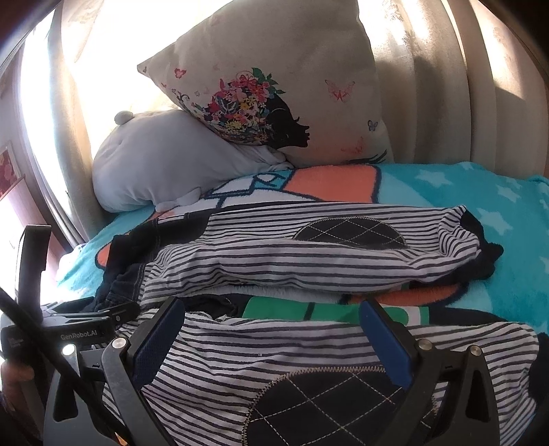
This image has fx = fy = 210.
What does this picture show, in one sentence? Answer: It shows a robotic gripper in front of a bed with striped clothing and pillows on it.
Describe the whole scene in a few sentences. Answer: A bed with a colourful, star-patterned cover has black-and-white striped clothing with dark patches laid out on it. Two pillows, one with a floral and black animal design, lean at the head of the bed in front of a padded upright panel. A black gripper reaches in from the bottom of the view.
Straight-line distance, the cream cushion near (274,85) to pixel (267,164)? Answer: 6.1 inches
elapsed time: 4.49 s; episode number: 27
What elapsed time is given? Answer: 4.49 s
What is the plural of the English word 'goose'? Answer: Geese
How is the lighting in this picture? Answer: Bright light comes from behind the bed, washing out parts of the background.
